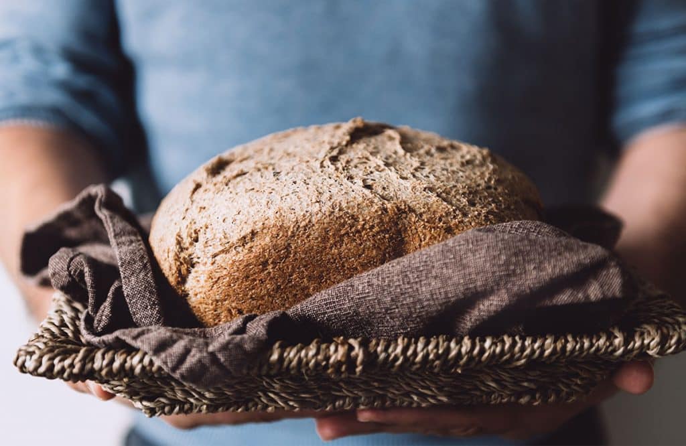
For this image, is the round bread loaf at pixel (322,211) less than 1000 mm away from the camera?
yes
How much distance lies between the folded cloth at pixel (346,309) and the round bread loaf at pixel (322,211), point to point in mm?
63 mm
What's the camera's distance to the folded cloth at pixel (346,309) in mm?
437 mm
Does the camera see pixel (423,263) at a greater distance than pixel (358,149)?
no
